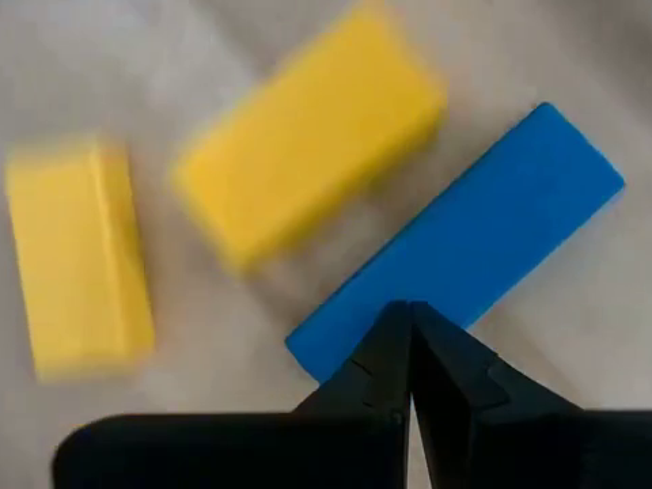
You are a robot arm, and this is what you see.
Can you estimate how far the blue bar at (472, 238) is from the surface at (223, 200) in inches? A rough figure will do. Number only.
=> 2
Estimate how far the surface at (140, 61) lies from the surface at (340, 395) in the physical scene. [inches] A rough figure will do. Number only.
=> 4
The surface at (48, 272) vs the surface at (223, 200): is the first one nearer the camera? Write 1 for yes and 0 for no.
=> 0
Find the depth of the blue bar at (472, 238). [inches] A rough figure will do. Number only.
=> 4
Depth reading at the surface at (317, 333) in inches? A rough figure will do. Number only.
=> 4
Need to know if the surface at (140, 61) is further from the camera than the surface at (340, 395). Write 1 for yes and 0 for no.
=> 1
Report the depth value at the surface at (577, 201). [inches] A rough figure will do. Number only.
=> 4
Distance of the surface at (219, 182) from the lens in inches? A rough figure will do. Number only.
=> 4
